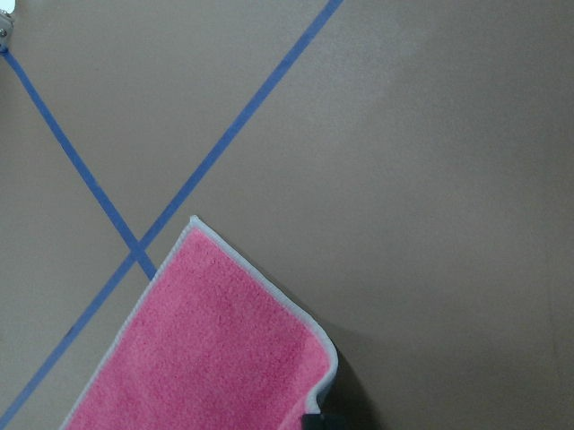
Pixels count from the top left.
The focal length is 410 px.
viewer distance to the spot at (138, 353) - 28.6 cm.
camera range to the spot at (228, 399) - 24.2 cm.
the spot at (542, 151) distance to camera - 19.8 cm.
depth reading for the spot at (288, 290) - 24.4 cm.
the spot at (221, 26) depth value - 32.1 cm.
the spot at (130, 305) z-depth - 29.9 cm.
